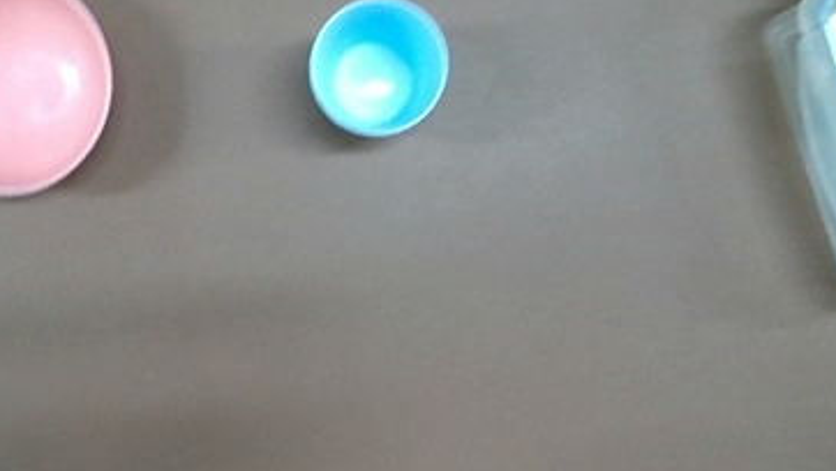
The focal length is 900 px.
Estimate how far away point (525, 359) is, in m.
0.593
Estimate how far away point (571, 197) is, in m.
0.583
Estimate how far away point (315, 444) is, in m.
0.603
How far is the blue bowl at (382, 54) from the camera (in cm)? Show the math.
Physical span ~ 8.1 cm
Edge pixels: (330, 18), (426, 114)
Span in pixels = sqrt((426 - 330)**2 + (114 - 18)**2) = 136 px
Distance from the camera = focal length * physical span / span in pixels = 900 * 8.1 / 136 = 53.6 cm
